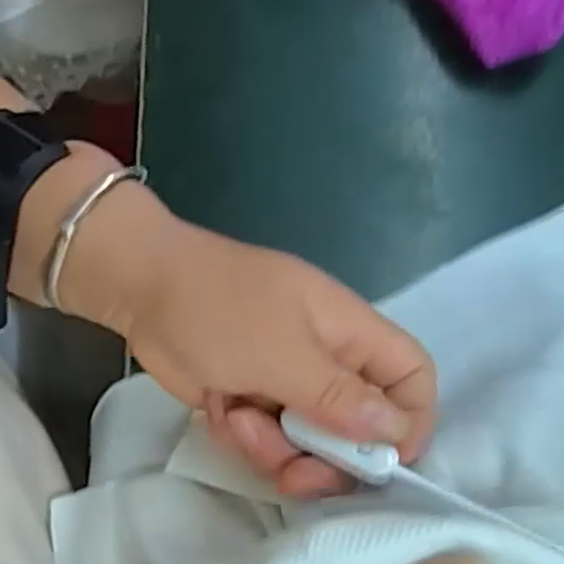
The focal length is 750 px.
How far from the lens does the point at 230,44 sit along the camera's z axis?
414mm

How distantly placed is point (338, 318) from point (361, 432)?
1.54 inches

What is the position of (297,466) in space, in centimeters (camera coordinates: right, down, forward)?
(0.5, 6.5, 26.2)

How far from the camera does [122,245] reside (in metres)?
0.261

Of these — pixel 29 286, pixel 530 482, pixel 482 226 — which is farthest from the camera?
pixel 482 226

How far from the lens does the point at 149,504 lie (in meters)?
0.301

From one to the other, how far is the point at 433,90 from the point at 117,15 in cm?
34.7

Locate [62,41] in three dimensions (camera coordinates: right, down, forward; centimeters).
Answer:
(-19.5, -21.2, 66.6)

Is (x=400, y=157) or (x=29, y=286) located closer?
(x=29, y=286)

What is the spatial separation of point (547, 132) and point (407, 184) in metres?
0.079

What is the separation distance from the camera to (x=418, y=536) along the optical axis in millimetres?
216

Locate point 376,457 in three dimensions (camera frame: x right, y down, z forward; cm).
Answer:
(3.1, 5.9, 25.2)

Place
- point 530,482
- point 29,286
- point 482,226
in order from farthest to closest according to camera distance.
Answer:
point 482,226 → point 29,286 → point 530,482

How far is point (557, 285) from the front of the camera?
1.132 feet

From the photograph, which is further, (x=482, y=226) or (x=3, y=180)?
(x=482, y=226)

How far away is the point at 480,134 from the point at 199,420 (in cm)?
20.3

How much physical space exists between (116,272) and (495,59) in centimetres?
23.8

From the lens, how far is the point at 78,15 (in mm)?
648

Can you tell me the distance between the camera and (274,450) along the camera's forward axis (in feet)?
0.864

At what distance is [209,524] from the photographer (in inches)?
11.28

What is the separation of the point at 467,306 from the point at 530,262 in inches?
1.57

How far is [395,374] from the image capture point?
0.267 m

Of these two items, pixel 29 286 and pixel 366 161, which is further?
pixel 366 161
